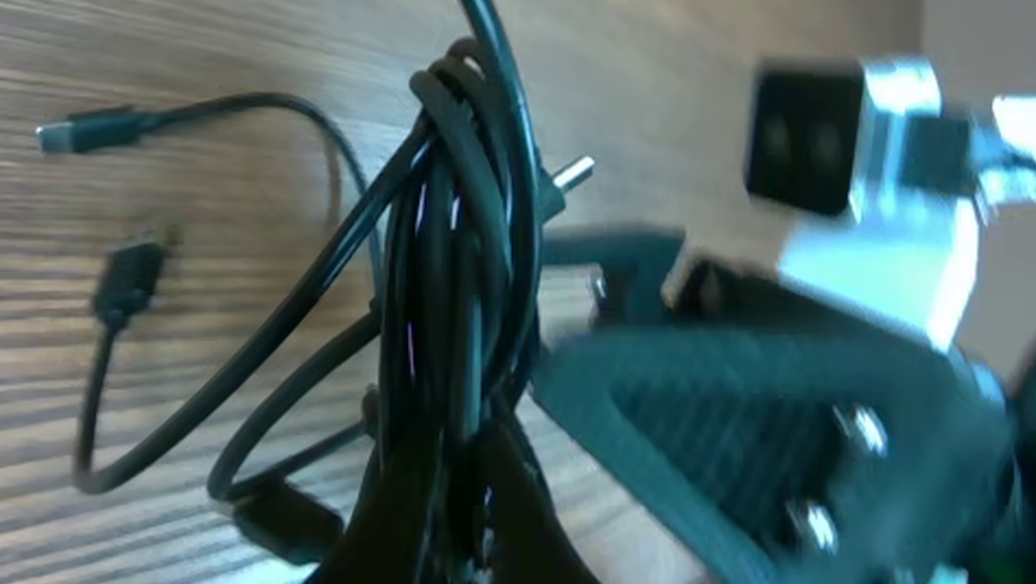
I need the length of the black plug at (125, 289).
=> 29 mm
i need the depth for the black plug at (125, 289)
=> 189 mm
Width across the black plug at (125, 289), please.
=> 13 mm
